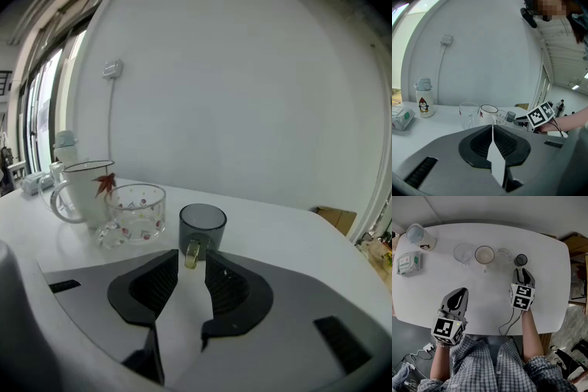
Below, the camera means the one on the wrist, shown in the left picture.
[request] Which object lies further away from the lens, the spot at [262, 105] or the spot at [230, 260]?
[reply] spot at [262, 105]
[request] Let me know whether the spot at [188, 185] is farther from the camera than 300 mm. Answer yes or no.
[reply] Yes
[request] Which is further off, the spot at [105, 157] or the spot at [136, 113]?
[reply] spot at [105, 157]
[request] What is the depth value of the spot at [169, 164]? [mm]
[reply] 446
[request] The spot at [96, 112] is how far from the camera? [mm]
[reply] 370
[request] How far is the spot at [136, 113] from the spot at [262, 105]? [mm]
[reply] 491
